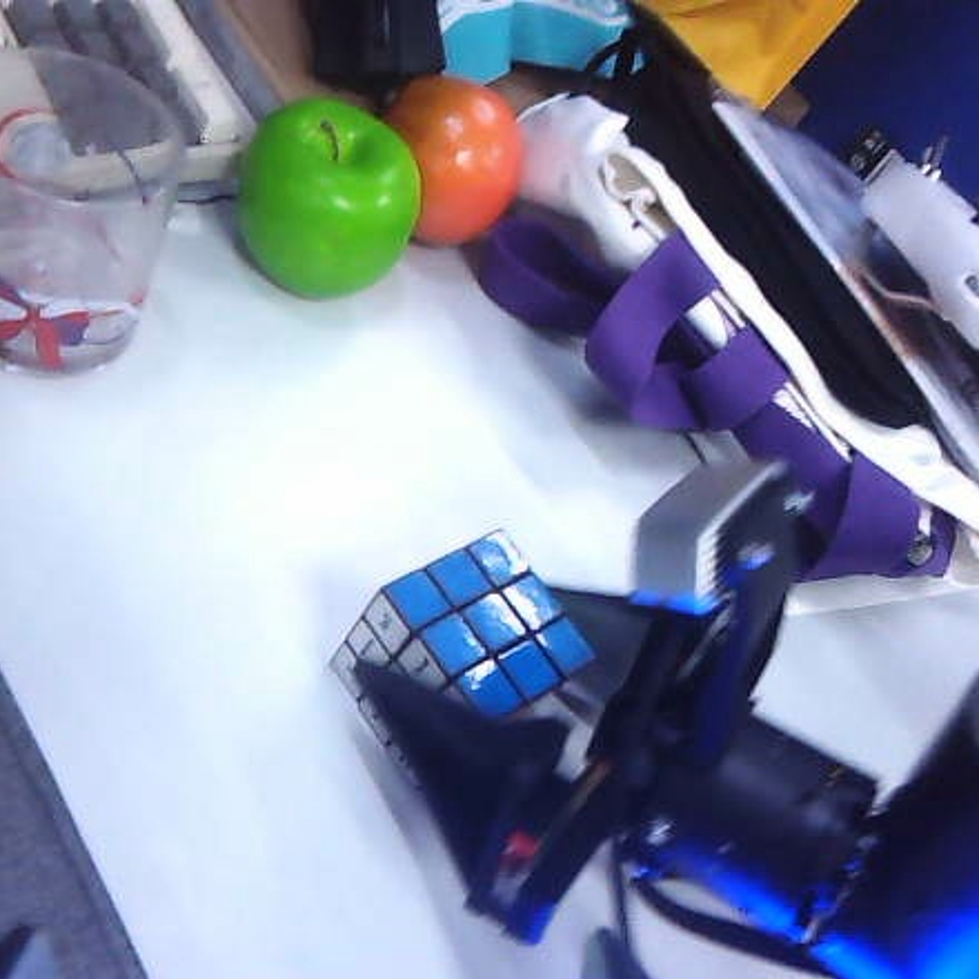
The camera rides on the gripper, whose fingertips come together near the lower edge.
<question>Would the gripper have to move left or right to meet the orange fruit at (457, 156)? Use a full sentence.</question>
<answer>With the gripper as reference, the orange fruit at (457, 156) sits to the right.</answer>
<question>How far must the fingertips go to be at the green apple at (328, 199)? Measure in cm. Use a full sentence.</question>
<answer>The green apple at (328, 199) is located 37.1 centimeters from the end effector's fingertips.</answer>
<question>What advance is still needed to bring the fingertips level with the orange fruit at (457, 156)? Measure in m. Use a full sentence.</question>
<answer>The forward distance from the fingertips along the tool axis to the orange fruit at (457, 156) is 0.433 meters.</answer>
